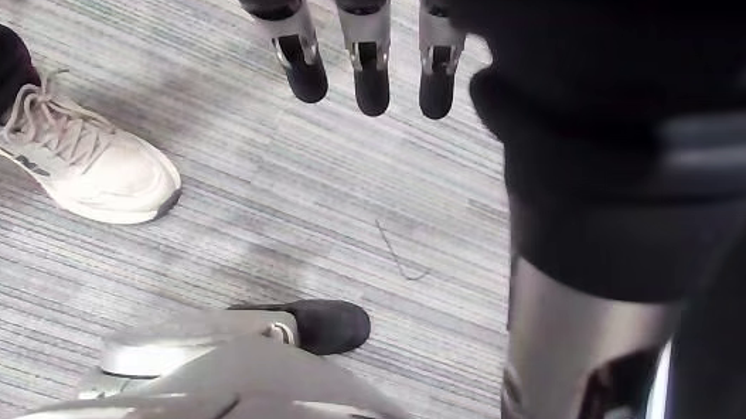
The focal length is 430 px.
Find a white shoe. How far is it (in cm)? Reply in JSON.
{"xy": [99, 171], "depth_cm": 46.9}
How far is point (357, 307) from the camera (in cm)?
54.9
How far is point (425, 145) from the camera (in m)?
0.658
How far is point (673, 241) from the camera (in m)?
0.065
